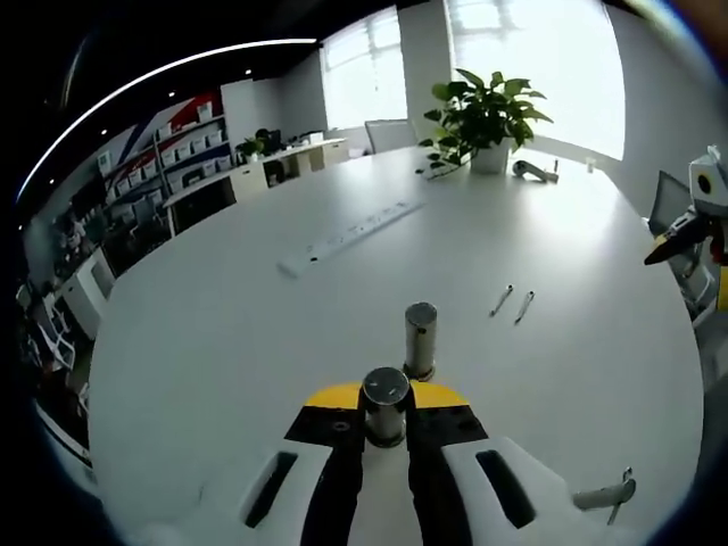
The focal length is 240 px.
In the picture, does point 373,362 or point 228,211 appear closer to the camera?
point 373,362

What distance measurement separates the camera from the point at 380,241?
34.9cm

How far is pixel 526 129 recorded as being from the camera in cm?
56.5

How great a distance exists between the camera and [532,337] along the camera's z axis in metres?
0.19

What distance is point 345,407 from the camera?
85mm

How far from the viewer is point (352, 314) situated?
0.24m

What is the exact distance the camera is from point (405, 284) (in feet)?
0.88

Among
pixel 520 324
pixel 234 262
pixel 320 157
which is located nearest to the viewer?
pixel 520 324

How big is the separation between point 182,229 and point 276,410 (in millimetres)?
4763

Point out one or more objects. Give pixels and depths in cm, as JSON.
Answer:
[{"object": "upright metal pin", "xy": [386, 413], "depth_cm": 9.5}, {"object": "potted plant", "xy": [488, 114], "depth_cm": 53.7}]

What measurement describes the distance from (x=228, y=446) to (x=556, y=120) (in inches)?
103.48

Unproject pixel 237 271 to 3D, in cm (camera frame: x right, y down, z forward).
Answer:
(-22.5, -0.9, 32.9)

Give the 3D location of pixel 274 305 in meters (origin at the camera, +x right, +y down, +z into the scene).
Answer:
(-0.123, 0.033, 0.259)

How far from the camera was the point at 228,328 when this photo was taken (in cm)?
23.3

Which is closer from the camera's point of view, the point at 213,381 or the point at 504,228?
the point at 213,381

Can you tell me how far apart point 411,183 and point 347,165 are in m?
0.45

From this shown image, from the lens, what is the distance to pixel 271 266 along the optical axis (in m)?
0.33

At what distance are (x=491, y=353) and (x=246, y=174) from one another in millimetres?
2738
